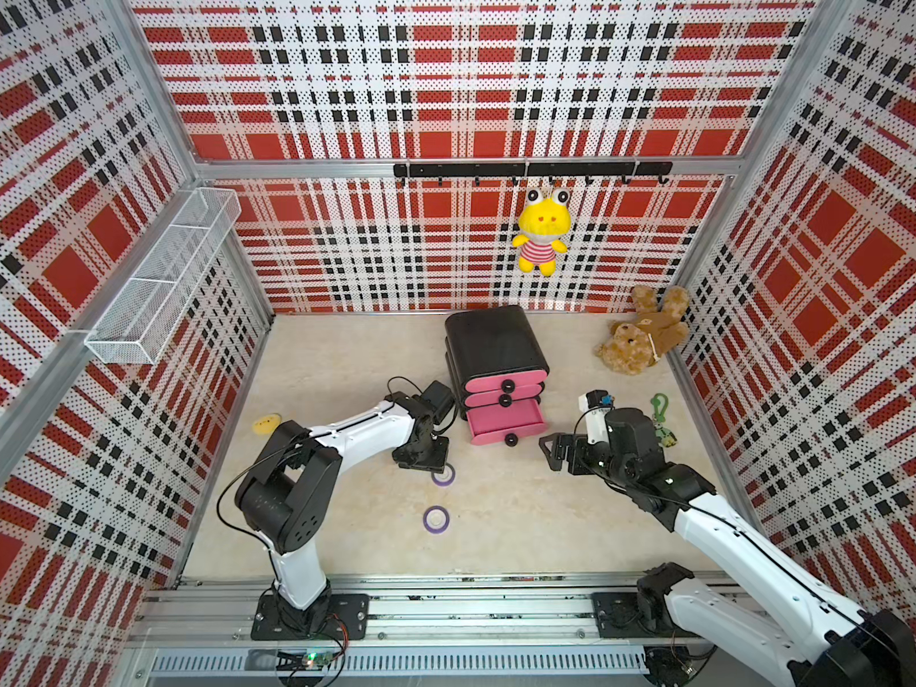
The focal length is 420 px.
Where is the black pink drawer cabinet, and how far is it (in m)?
(498, 362), 0.924 m
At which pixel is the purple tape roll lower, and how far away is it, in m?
(436, 518), 0.866 m
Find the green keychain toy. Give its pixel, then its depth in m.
(660, 399), 1.049 m
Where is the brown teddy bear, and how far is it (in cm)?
(630, 347), 104.5 cm
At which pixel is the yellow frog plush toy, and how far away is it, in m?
(543, 224), 0.936 m
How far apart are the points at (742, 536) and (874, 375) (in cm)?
40.5
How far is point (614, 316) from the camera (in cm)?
126.8
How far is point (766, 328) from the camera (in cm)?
88.4
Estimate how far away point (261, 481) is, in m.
0.494
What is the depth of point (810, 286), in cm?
77.6
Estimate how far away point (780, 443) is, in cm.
84.8
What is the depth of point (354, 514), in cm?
87.9
